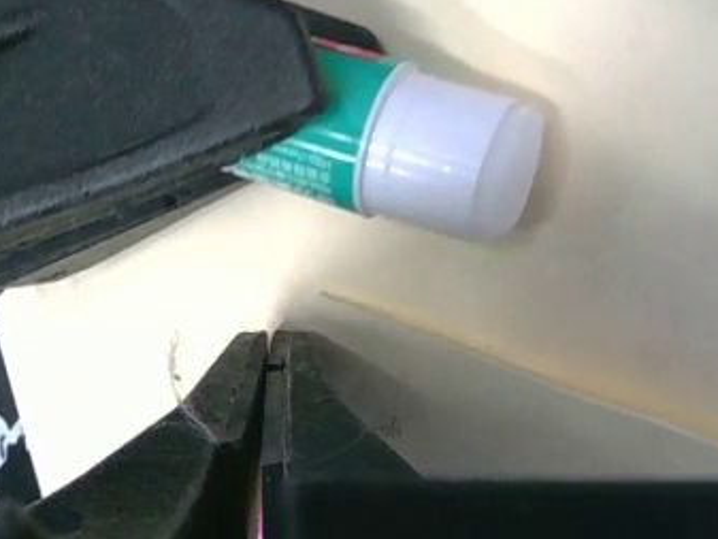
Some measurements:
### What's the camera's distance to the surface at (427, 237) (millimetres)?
133 mm

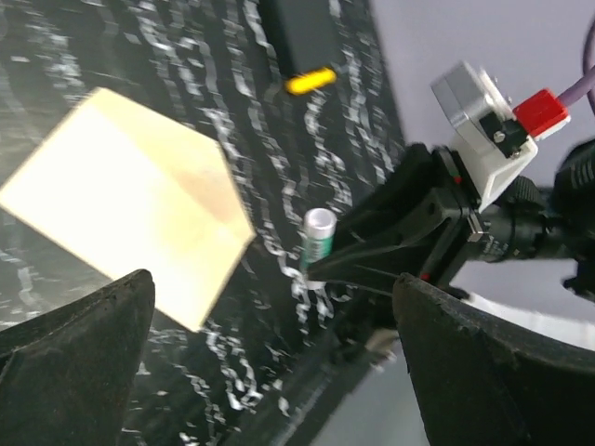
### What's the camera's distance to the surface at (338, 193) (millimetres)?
602 mm

